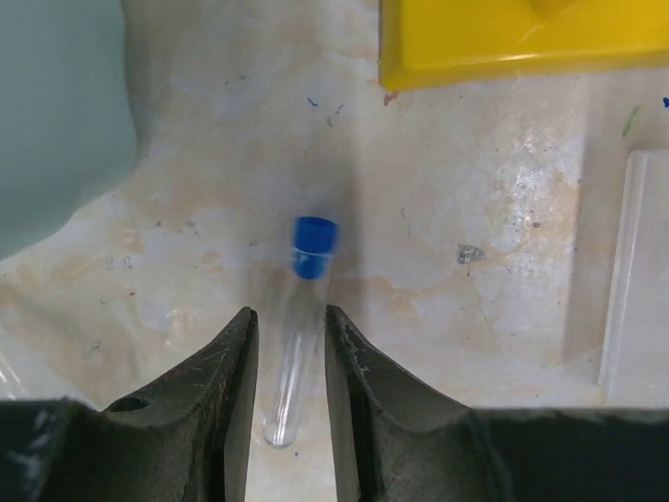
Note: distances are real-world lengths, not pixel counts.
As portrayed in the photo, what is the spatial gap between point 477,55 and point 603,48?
0.096ft

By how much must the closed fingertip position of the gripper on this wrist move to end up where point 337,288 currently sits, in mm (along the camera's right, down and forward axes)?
(15, -9, 0)

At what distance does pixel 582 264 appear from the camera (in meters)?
0.14

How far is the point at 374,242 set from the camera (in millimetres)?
143

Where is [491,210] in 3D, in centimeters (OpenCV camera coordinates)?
(4.6, -1.2, 13.6)

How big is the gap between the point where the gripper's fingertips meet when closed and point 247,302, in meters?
0.02

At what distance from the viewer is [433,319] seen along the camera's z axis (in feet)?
0.49

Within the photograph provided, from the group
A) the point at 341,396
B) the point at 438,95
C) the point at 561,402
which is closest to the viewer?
the point at 341,396

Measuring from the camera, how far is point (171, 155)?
0.14 m

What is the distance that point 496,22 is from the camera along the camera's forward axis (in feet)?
0.37

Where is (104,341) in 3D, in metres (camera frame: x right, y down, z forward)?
(-0.087, 0.034, 0.164)

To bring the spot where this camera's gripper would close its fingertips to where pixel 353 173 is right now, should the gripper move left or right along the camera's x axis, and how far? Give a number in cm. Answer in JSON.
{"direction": "right", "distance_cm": 2.0}

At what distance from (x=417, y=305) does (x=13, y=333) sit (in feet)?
0.51

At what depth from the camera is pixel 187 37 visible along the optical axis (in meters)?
0.13

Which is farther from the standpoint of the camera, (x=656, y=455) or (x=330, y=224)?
(x=330, y=224)

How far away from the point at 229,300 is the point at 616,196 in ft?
0.40

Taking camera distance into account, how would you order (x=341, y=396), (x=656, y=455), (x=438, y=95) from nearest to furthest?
(x=656, y=455), (x=341, y=396), (x=438, y=95)

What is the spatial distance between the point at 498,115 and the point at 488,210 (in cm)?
2.7

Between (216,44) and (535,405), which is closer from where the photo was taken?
(216,44)

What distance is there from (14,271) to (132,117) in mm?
78

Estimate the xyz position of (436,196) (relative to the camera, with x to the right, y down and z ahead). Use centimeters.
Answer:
(3.0, -1.6, 13.7)

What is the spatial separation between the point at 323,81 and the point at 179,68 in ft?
0.14

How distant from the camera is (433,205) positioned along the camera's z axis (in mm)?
138

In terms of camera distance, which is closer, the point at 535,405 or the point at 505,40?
the point at 505,40

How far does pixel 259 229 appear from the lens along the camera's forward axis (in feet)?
0.48

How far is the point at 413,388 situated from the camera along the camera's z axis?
0.09 m

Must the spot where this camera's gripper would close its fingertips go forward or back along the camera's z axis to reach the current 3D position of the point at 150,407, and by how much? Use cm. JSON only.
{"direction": "back", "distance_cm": 8.0}
